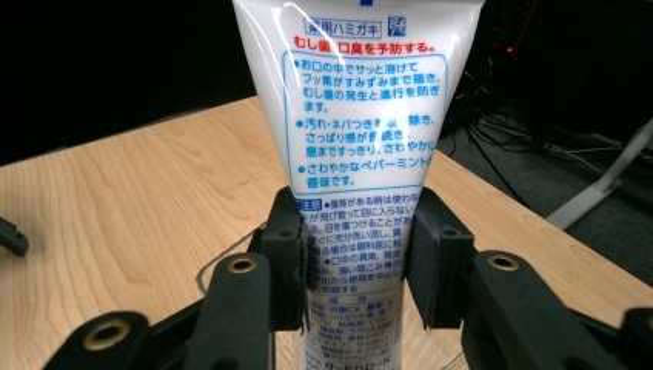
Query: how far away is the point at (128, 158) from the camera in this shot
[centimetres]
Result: 36.6 centimetres or so.
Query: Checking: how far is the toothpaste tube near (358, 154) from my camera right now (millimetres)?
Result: 76 millimetres or so.
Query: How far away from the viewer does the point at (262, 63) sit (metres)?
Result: 0.070 metres.
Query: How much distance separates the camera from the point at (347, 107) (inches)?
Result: Maybe 2.9 inches.
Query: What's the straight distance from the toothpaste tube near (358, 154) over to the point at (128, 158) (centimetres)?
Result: 36.7 centimetres or so.
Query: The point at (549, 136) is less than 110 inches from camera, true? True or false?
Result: True.
